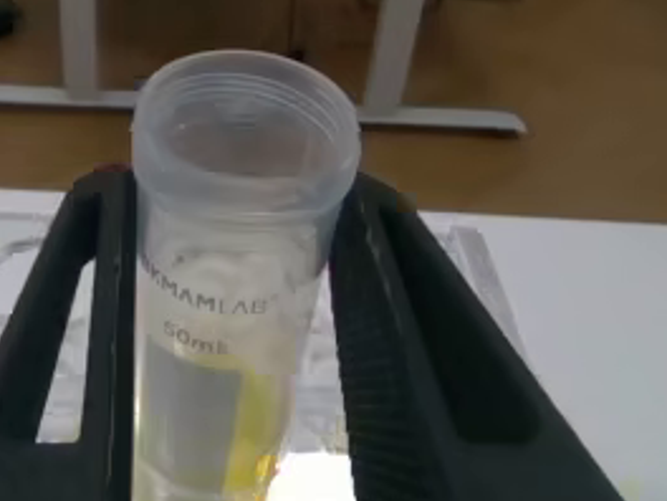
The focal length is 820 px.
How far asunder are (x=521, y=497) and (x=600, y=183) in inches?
65.61

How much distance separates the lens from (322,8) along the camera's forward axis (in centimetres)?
210.6

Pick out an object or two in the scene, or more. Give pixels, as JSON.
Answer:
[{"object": "tube", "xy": [236, 297]}]

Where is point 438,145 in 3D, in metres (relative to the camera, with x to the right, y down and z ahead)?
(0.197, -0.209, 1.699)

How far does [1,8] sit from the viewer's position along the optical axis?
178.3cm

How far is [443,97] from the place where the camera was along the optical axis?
1845 millimetres

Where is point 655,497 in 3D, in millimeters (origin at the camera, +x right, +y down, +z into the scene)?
(85, 67, 245)

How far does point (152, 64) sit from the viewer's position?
1.793m

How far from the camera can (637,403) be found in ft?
0.888

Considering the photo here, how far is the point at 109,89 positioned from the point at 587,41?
1.183 m

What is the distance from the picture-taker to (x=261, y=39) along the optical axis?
1949 millimetres

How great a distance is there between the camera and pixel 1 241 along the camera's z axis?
0.184m

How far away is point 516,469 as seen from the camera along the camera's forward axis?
0.281 feet

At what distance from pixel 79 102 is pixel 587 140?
1.033 metres

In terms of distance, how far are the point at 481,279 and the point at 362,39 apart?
1.889 meters
